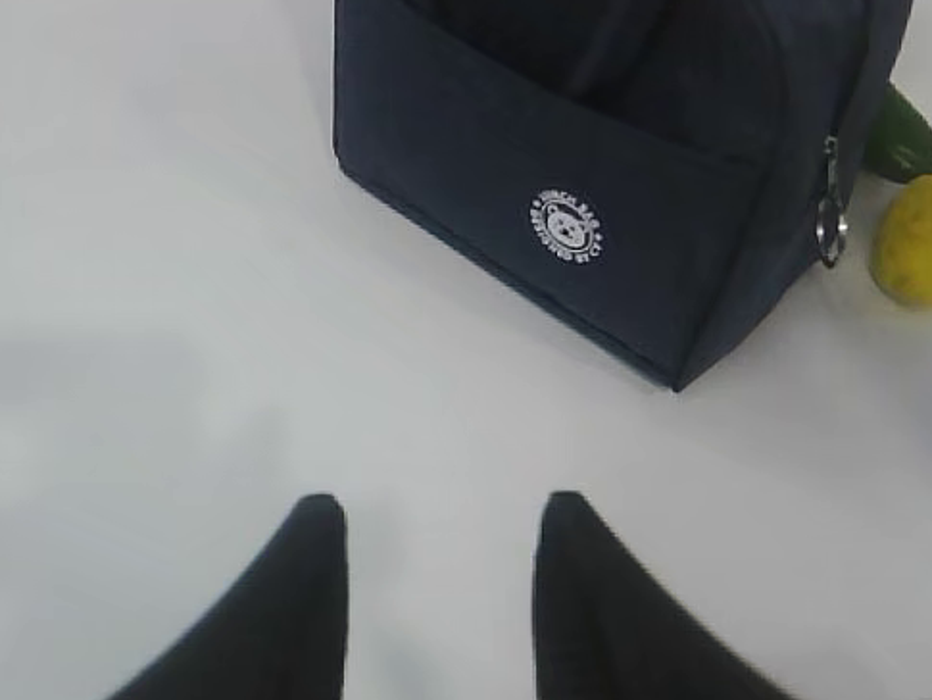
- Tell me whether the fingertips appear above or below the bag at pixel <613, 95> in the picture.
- In the picture, the fingertips are below the bag at pixel <613, 95>.
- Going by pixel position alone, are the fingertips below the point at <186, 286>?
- Yes.
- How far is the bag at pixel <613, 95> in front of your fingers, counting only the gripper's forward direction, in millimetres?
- Estimated 232 mm.
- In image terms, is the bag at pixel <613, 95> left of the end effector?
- No.
